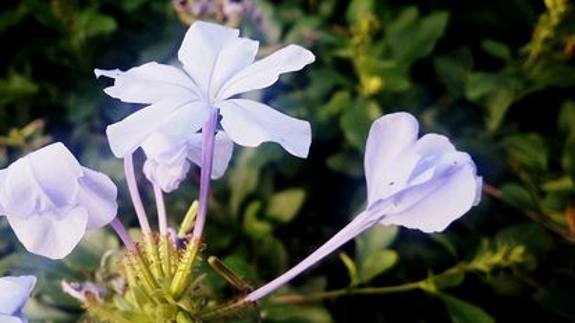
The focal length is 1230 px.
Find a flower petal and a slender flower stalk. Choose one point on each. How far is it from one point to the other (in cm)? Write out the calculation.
Flower petal: pixel (149, 84), depth: about 19.0 cm
Slender flower stalk: pixel (318, 254), depth: about 19.4 cm
Offset across the image: about 3.8 cm
Depth offset = 19.4 - 19.0 = 0.4 cm
Distance = sqrt(offset across the image^2 + depth offset^2) = sqrt(3.8^2 + 0.4^2) = 3.8 cm
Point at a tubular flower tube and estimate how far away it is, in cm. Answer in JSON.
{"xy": [403, 188], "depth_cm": 18.6}
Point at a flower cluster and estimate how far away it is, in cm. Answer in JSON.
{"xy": [215, 3], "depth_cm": 29.7}
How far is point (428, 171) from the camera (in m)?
0.184
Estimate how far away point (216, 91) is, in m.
0.194
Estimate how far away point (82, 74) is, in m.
0.315
